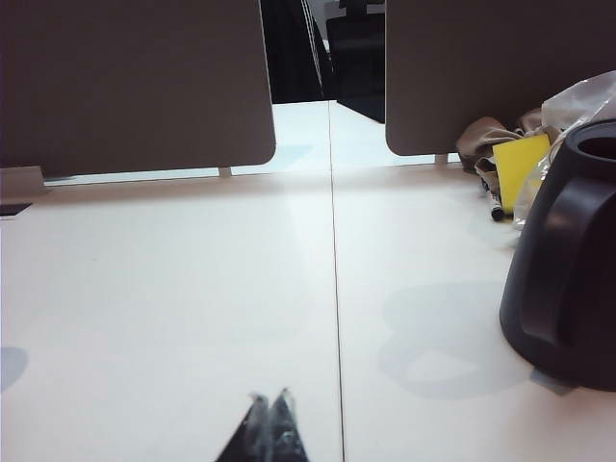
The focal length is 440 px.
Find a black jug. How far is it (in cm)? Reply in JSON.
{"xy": [568, 279], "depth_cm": 27.9}
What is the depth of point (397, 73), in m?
0.714
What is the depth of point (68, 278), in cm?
52.1
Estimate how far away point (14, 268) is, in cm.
55.3
